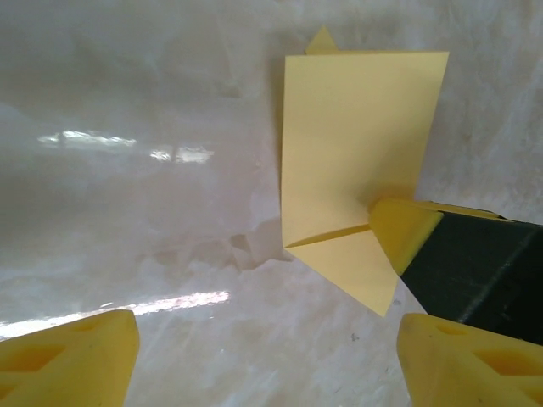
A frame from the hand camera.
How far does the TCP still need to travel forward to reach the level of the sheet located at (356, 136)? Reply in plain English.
In the pointing direction, the distance still to close between the jaws and the sheet located at (356, 136) is 9.9cm.
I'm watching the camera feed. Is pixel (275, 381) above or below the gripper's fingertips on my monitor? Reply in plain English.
Pixel (275, 381) appears below the gripper's fingertips in the picture.
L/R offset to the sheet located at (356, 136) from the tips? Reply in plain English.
Laterally, the sheet located at (356, 136) lies away from the gripper tips by 4.5cm right.
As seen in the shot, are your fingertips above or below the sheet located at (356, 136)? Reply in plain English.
In the shot, the fingertips are below the sheet located at (356, 136).
